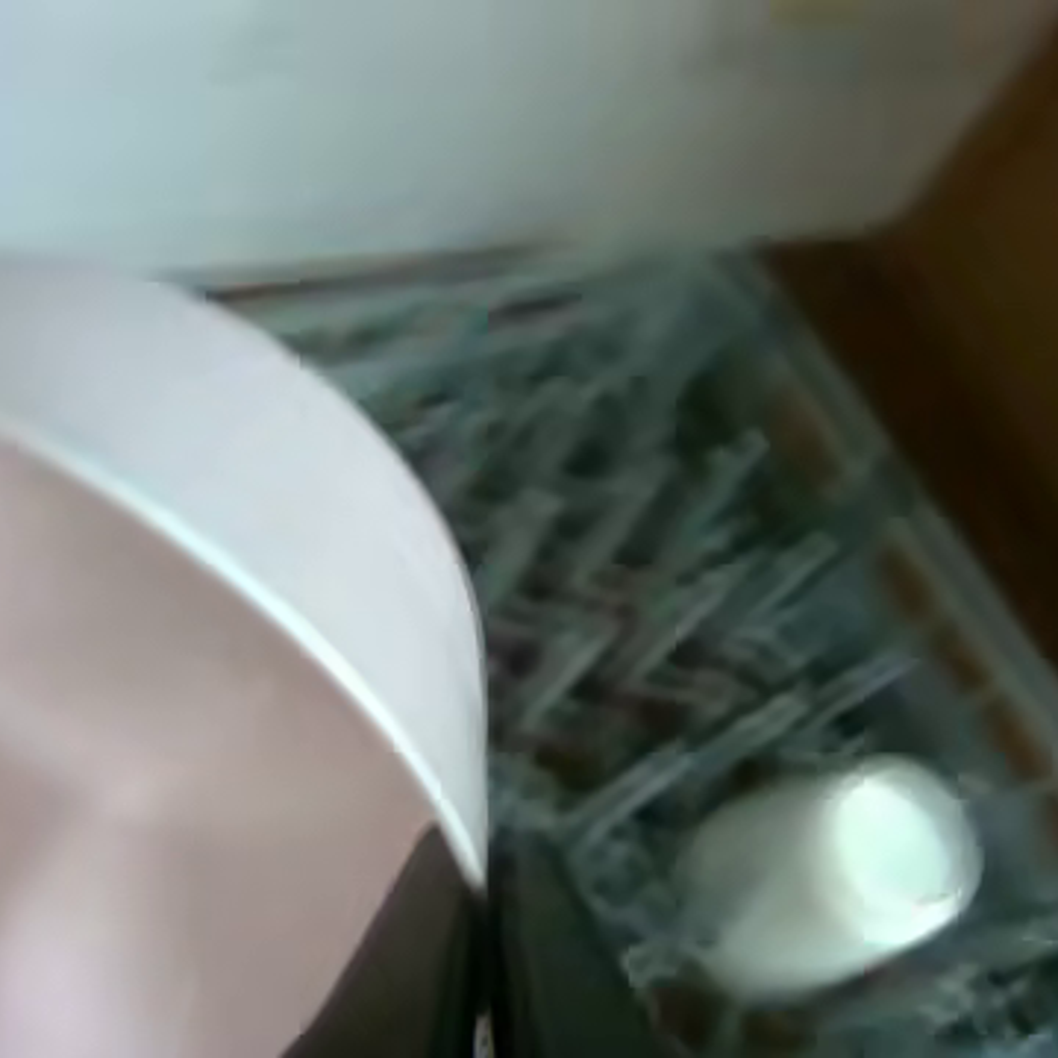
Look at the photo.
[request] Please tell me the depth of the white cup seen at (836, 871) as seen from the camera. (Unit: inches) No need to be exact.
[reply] Around 12 in
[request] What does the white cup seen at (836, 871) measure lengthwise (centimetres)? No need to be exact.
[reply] Around 12 cm
